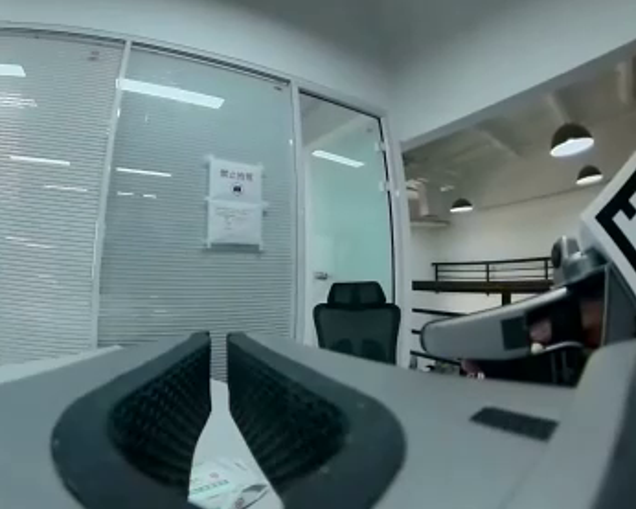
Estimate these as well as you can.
> what's the gap in depth from the point at column 195, row 302 to the point at column 357, row 313
In feet, please. Round it.
~2 feet.
> what's the gap in depth from the point at column 59, row 90 to the point at column 361, row 79
In feet, please. Round it.
~5 feet.
> What's the distance to the point at column 238, row 272 from the camera position in feet? Round it.
~5 feet.
> Distance, the point at column 361, row 79 to the point at column 195, row 302 in feet? Round it.
~7 feet.
> I'm checking: the point at column 35, row 144 further than 6 feet from the camera? (yes/no)
No.
